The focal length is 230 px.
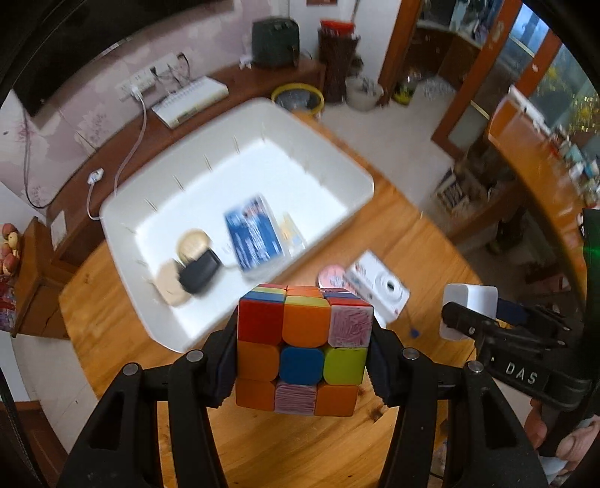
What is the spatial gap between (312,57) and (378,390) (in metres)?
1.612

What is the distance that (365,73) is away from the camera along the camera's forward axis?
1.173 meters

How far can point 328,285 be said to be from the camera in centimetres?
27.5

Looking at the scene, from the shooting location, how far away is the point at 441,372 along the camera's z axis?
0.067m

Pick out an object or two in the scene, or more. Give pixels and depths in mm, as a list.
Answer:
- white bin (349, 176): 276 mm
- wooden table (308, 443): 220 mm

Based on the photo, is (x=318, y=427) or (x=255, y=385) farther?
(x=318, y=427)

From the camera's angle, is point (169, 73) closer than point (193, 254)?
No

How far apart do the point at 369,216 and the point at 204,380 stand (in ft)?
1.017

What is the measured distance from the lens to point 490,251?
3.311ft

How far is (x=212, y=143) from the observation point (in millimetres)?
300

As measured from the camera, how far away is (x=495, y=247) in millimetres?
954

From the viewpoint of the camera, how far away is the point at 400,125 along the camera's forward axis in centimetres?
128.5

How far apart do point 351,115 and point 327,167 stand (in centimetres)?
127.2

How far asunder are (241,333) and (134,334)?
28.4cm

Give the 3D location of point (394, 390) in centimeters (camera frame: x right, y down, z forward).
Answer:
(3.1, 4.6, 6.1)

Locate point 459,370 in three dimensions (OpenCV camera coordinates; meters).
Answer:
(0.063, 0.047, 0.066)

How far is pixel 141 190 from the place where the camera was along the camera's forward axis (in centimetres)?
26.2

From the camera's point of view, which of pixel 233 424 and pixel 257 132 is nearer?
pixel 233 424
